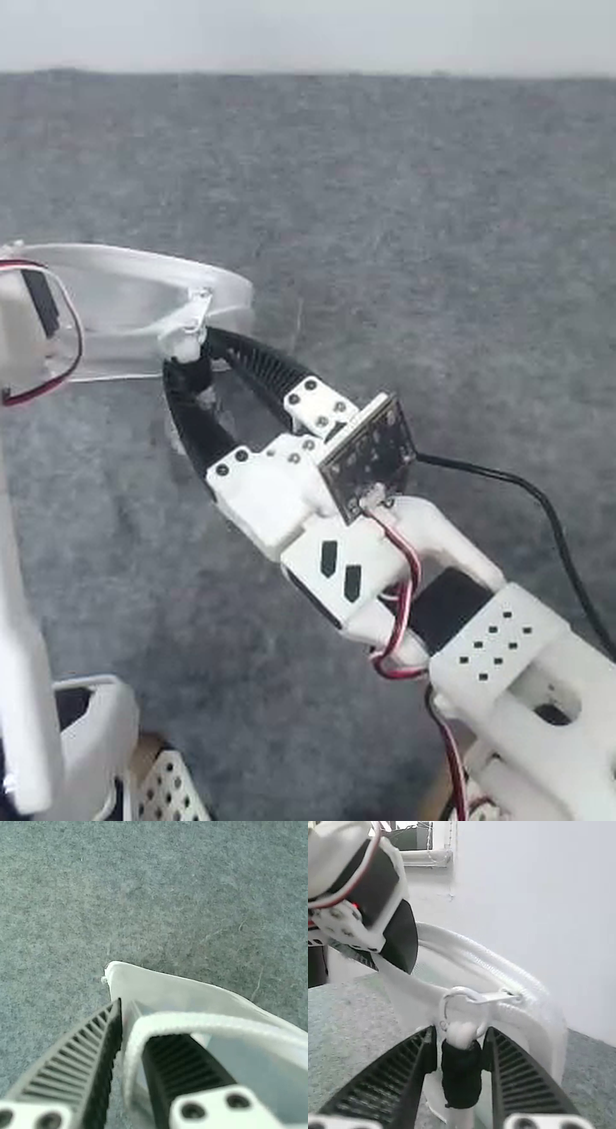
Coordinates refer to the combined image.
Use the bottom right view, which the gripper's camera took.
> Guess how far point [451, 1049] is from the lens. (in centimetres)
12.3 cm
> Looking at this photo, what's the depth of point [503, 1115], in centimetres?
7.9 cm
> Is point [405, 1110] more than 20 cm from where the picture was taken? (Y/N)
N
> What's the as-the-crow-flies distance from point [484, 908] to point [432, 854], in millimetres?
176 mm
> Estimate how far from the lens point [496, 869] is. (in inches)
21.3 in
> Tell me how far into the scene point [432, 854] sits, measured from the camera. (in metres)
0.631 m
